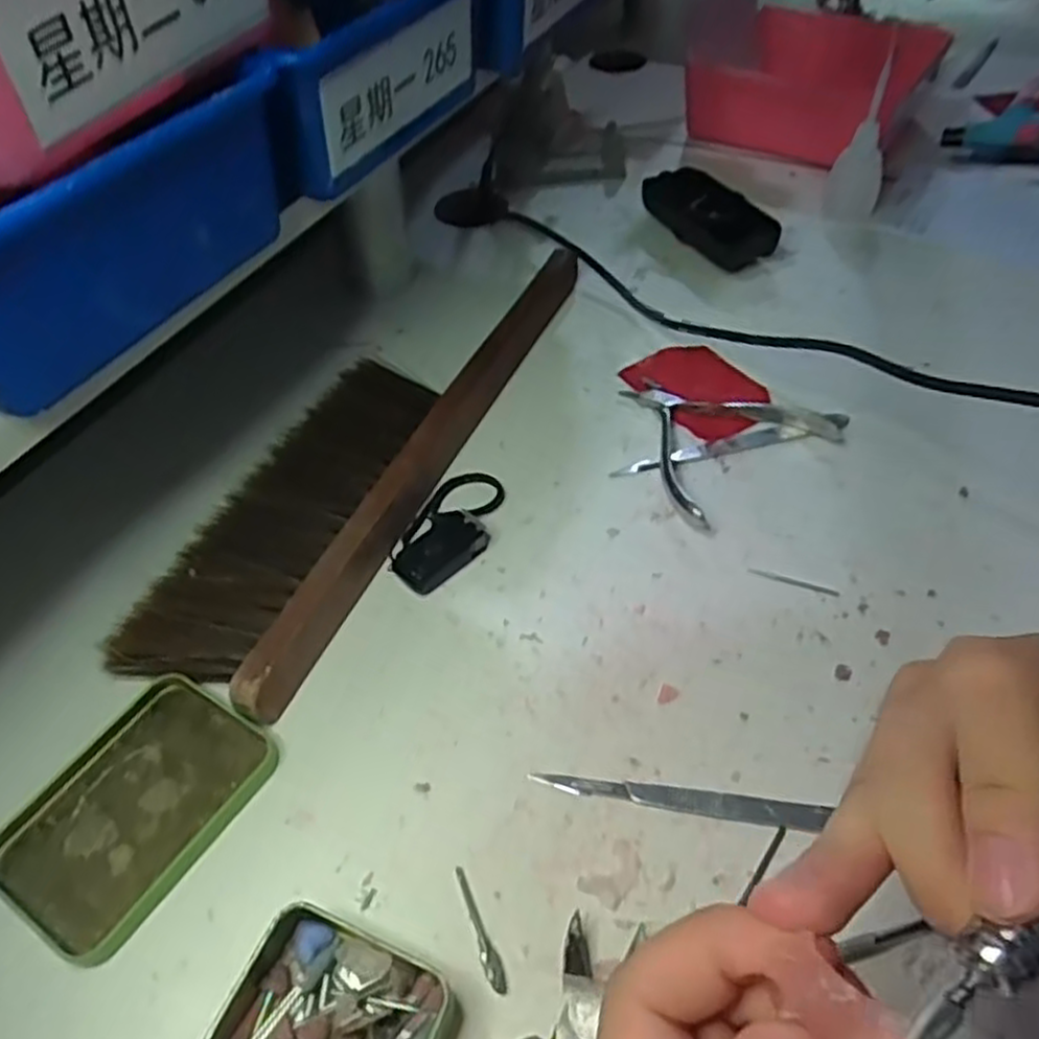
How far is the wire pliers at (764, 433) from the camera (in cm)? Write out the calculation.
Edge pixels: (619, 395), (847, 425)
Real size across the view: about 12.5 cm
Size in pixels = sqrt((847 - 619)^2 + (425 - 395)^2) = 230 px
Focal length: about 800 px
Distance = focal length * real size / size in pixels = 800 * 12.5 / 230 = 43.5 cm
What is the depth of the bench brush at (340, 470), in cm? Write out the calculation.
Edge pixels: (555, 250), (213, 679)
Real size across the view: about 30.1 cm
Size in pixels = sqrt((555 - 213)^2 + (679 - 250)^2) = 549 px
Distance = focal length * real size / size in pixels = 800 * 30.1 / 549 = 43.9 cm
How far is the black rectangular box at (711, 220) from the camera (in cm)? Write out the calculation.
Edge pixels: (651, 176), (768, 256)
Real size across the view: about 10.1 cm
Size in pixels = sqrt((768 - 651)^2 + (256 - 176)^2) = 142 px
Distance = focal length * real size / size in pixels = 800 * 10.1 / 142 = 56.9 cm
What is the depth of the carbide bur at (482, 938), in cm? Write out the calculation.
Edge pixels: (456, 867), (504, 996)
Real size across the view: about 4.8 cm
Size in pixels = sqrt((504 - 456)^2 + (996 - 867)^2) = 138 px
Distance = focal length * real size / size in pixels = 800 * 4.8 / 138 = 27.8 cm
